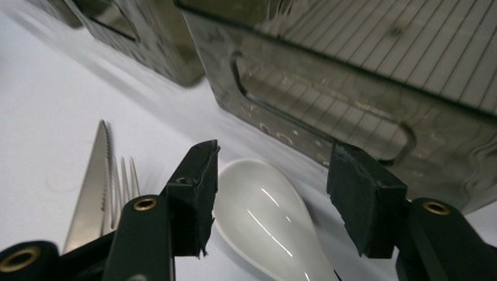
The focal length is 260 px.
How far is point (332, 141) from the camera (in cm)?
11.5
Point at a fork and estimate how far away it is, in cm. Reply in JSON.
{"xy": [120, 194], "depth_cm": 15.5}
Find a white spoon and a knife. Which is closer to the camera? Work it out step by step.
White spoon: pixel (264, 225), depth ≈ 11.5 cm
Knife: pixel (84, 231), depth ≈ 14.5 cm
Comparison: 11.5 < 14.5
Closer: white spoon
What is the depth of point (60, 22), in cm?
27.9
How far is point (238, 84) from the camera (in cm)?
13.5
